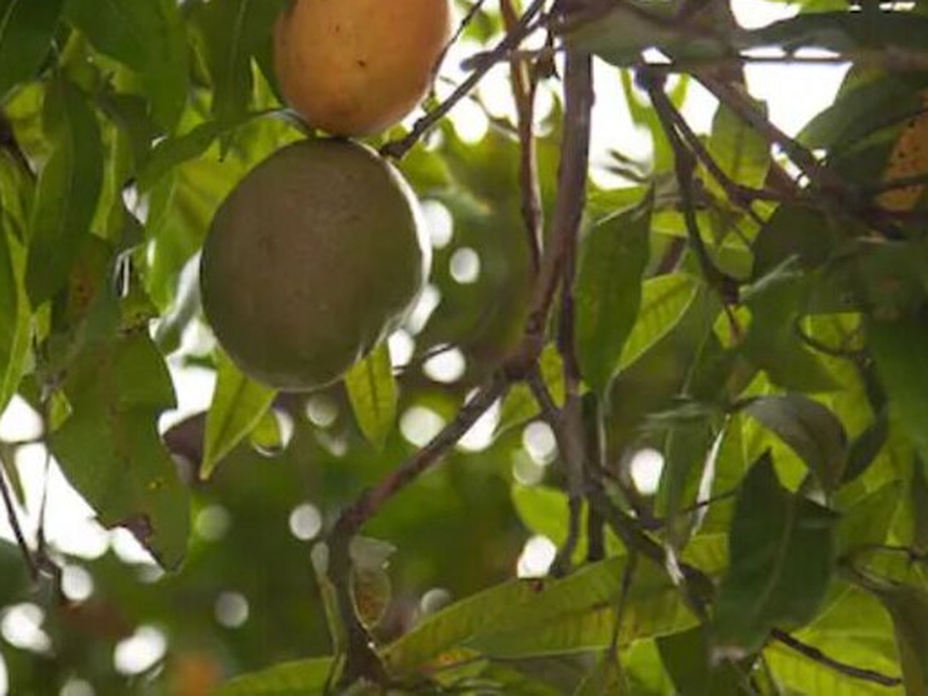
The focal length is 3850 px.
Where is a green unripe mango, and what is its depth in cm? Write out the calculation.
Pixel: (311, 262)
Edge pixels: (249, 375), (373, 151)
Apparent span = √((373 - 249)² + (375 - 151)²) = 256 px
Physical span ≈ 9.6 cm
Distance from the camera = focal length × physical span / apparent span = 3850 × 9.6 / 256 = 144.4 cm
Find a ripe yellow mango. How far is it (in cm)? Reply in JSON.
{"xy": [364, 31], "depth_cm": 147.7}
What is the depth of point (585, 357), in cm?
144.8
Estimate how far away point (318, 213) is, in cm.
143.8
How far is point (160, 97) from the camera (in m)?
1.47
